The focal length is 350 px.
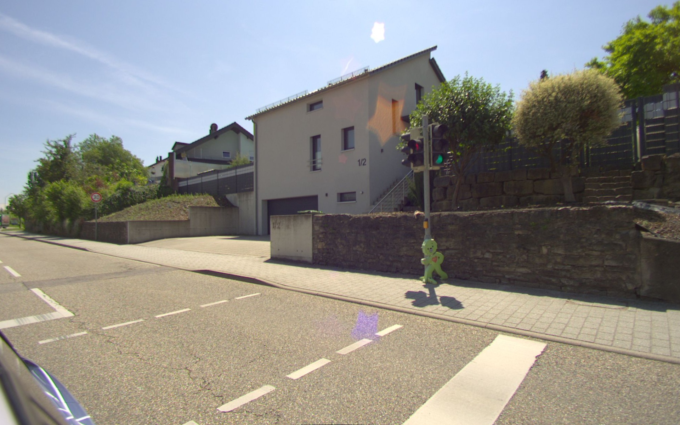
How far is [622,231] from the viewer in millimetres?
5386

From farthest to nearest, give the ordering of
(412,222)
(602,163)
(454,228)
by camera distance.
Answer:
(602,163) → (412,222) → (454,228)

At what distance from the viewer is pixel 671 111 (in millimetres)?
8792

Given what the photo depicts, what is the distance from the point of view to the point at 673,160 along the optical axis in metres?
8.44

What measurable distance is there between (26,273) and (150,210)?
13.8 m

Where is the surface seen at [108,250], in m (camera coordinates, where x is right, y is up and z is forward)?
(-10.72, -1.79, 16.73)

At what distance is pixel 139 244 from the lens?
62.3 ft

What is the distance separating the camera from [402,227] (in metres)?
7.94

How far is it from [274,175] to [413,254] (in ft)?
47.7

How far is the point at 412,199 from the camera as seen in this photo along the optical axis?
15.4 meters

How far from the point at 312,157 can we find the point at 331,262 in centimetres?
1083

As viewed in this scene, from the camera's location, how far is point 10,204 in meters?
66.3

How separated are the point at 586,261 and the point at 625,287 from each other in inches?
23.1

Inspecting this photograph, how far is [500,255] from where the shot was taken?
6504mm

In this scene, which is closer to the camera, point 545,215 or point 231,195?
point 545,215

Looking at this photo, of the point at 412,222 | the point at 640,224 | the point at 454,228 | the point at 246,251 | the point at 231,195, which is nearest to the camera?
the point at 640,224

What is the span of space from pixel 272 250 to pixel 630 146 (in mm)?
11268

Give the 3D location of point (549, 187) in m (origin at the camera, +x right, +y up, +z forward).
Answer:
(6.21, 0.68, 10.23)

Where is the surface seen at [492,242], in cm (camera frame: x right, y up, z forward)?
(296, -56, 661)

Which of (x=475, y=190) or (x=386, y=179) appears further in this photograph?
(x=386, y=179)

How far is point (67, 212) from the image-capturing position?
87.1 feet

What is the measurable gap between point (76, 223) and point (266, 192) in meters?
15.7
